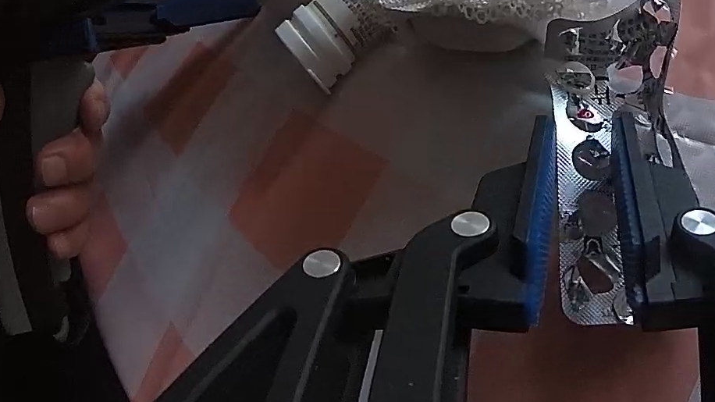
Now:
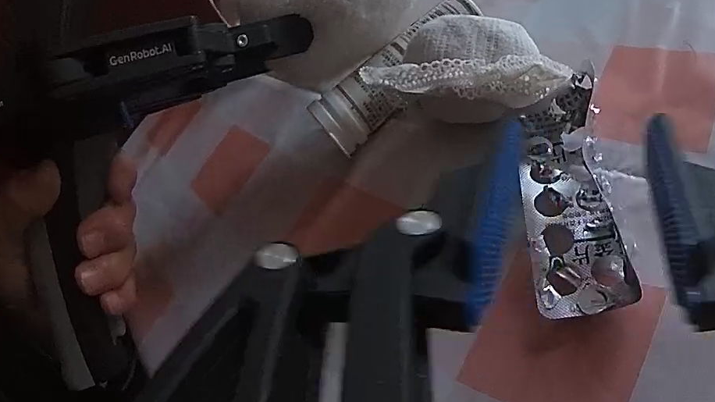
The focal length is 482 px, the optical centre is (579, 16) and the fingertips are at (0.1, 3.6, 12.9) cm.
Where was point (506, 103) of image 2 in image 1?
[529, 30]
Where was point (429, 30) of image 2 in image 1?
out of view
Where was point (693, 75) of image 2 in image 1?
out of view
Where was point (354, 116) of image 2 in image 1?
[335, 41]
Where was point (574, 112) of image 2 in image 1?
[634, 43]
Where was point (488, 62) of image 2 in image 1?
out of view
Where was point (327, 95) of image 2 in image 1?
[298, 10]
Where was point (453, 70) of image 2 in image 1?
out of view
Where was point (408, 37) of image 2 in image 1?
out of view
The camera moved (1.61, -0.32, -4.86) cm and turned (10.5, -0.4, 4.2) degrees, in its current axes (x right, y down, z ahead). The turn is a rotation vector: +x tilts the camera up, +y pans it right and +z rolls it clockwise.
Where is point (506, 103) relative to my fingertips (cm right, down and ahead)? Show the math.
Match in image 1: (529, 30)
Lens distortion: small
Corrected for the turn = (529, 30) rotated by (-10.5, 0.4, -4.2) degrees = (536, 123)
Disparity in x = 536 - 506 = 30 px
Pixels from centre = 536 - 579 = -43 px
Depth = (focal length × move right - pixels from centre × move ahead) / disparity = (482 × 1.61 - (-43) × (-4.86)) / 30 = (776.02 - 208.98) / 30 = 567.04 / 30 = 18.9 cm
Right of the camera = (x - centre x) × depth / focal length = (506 - 579) × 18.9 / 482 = -2.9 cm
Down from the camera = (y - centre y) × depth / focal length = (103 - 16) × 18.9 / 482 = 3.4 cm
From the fingertips = (right, down, depth) - fingertips = (-2.9, 3.4, 18.9) - (0.1, 3.6, 12.9) = (-3.0, -0.2, 6.0) cm
Would the fingertips close on that exact spot? no
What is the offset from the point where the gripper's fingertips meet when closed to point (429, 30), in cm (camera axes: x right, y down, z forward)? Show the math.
Match in image 1: out of view, so can't triangulate
Depth ≈ 19.0 cm
Right of the camera ≈ -6.1 cm
Down from the camera ≈ 0.6 cm
From the fingertips = (right, down, depth) - fingertips = (-6.1, 0.6, 19.0) - (0.1, 3.6, 12.9) = (-6.2, -3.0, 6.1) cm
Would the fingertips close on that exact spot? no
